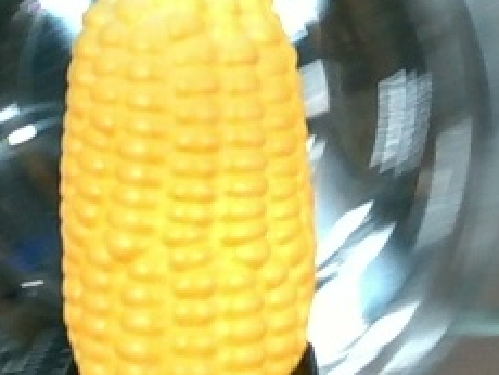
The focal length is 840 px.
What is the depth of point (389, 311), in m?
0.271
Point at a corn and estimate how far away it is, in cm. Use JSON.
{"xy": [189, 248], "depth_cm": 13.2}
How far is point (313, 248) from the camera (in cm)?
14.5
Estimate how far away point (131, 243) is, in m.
0.132
